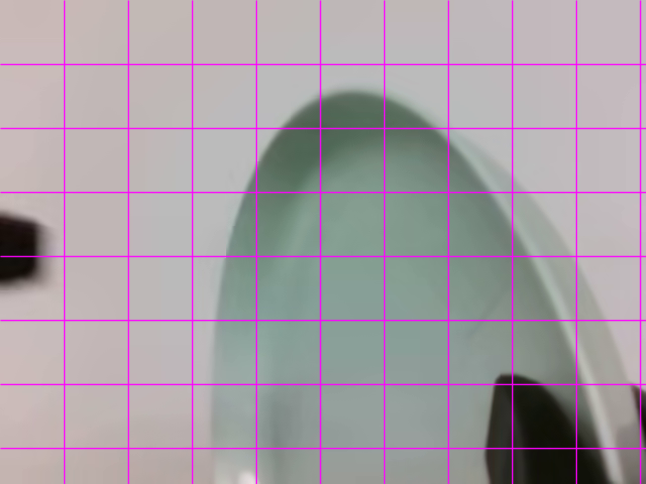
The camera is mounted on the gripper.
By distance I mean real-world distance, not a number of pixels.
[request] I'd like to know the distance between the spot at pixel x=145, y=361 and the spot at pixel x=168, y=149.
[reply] 21.2 cm.
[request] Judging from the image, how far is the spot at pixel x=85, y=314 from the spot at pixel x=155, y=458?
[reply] 16.0 cm.
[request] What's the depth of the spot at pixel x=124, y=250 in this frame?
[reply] 58.5 cm.
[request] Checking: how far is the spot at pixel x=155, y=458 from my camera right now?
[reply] 61.4 cm.
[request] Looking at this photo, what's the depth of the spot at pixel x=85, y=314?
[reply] 61.6 cm.
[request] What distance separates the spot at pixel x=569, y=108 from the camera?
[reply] 44.5 cm.
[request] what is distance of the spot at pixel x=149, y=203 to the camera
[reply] 56.6 cm.
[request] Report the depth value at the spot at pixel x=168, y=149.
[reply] 54.6 cm.
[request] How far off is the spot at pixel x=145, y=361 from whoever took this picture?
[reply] 61.0 cm.
